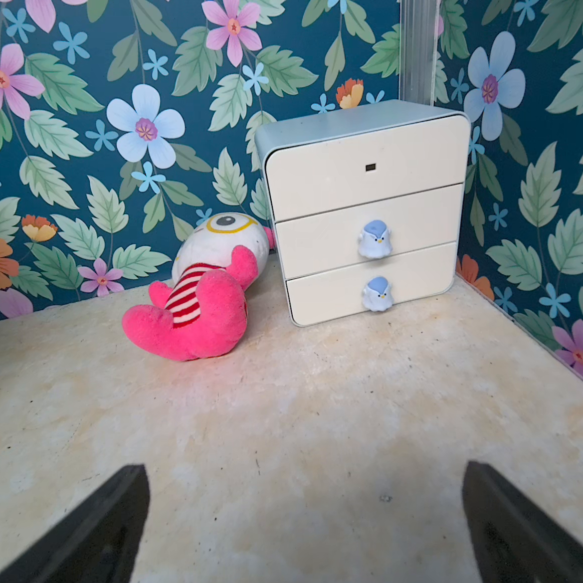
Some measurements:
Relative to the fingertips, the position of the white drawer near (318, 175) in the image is higher.
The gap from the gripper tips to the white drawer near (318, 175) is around 23.2 centimeters.
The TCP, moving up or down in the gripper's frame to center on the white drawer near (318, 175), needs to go 4.4 centimeters up.
